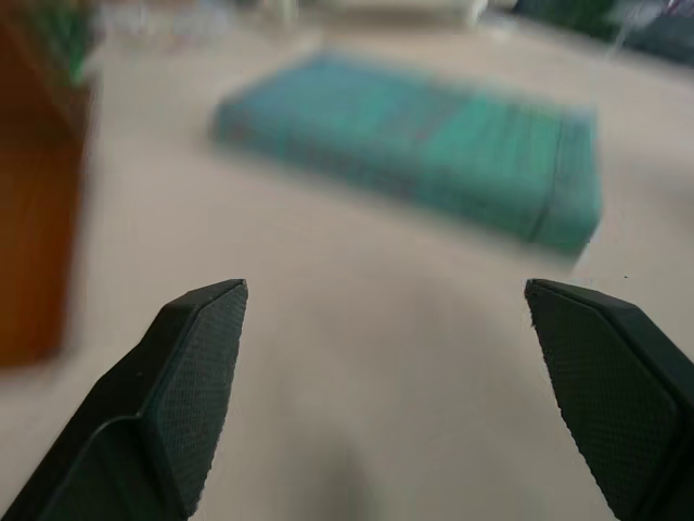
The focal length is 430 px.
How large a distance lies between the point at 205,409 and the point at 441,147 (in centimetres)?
22.9

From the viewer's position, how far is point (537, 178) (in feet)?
0.805

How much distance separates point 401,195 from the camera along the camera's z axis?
254 mm

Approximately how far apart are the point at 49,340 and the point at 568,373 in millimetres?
164

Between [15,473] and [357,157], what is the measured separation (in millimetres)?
205

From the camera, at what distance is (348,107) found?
291mm

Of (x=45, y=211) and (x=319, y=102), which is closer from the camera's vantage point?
(x=45, y=211)

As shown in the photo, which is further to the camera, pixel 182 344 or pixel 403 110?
pixel 403 110

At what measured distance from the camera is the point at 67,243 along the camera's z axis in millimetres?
190

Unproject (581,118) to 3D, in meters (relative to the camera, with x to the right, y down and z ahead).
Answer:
(0.182, -0.113, 0.330)

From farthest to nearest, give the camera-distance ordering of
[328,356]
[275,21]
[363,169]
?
[275,21]
[363,169]
[328,356]

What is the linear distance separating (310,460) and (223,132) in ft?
0.735

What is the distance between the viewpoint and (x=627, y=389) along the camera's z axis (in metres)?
0.066

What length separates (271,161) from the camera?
11.06 inches

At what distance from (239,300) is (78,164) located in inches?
7.89

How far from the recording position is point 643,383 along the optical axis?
0.063 meters

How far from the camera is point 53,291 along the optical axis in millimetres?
167

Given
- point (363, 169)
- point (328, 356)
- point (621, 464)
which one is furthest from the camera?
point (363, 169)

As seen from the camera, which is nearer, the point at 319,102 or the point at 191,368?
the point at 191,368

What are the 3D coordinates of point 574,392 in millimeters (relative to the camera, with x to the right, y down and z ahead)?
(43, 24, 81)

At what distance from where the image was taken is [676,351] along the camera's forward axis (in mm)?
65

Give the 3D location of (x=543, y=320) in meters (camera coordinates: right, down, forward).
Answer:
(0.043, 0.013, 0.095)
